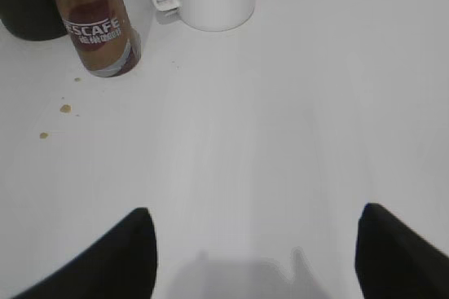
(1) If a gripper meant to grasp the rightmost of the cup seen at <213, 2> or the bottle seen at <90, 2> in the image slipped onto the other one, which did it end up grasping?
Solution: the bottle
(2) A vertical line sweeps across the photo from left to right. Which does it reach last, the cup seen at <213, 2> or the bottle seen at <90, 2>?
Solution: the cup
